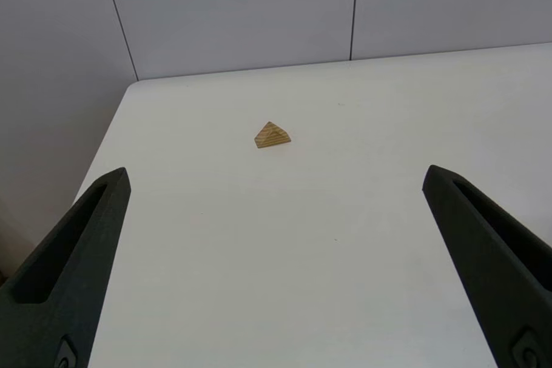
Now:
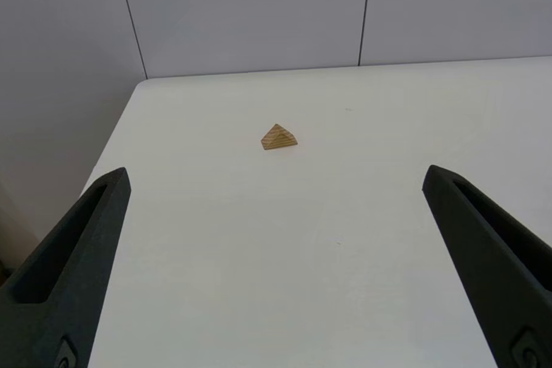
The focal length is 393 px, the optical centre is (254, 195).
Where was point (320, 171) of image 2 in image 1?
[315, 167]
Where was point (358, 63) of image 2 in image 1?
[350, 57]
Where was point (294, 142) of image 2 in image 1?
[287, 139]
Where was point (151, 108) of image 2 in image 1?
[144, 109]
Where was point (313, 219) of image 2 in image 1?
[309, 215]
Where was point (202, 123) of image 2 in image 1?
[195, 123]
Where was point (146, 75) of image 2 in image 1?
[137, 77]
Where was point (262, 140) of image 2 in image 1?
[256, 139]
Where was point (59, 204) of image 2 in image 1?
[55, 209]
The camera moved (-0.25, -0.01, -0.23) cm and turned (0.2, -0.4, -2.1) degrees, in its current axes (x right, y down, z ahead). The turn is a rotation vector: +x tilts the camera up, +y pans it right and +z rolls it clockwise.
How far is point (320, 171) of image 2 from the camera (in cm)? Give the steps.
Same point in image 1: (315, 167)
Lens distortion: small
Without the rotation = (315, 167) rotated by (-0.2, 0.4, 2.1) degrees = (319, 171)
Shift in x = 319 − 320 = -1 px, too small to triangulate
Depth ≈ 49.7 cm
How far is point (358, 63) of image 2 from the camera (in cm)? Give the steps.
Same point in image 1: (350, 57)
Lens distortion: small
Without the rotation = (350, 57) rotated by (-0.2, 0.4, 2.1) degrees = (358, 62)
Shift in y = 62 − 63 = -1 px, too small to triangulate
Depth ≈ 70.6 cm
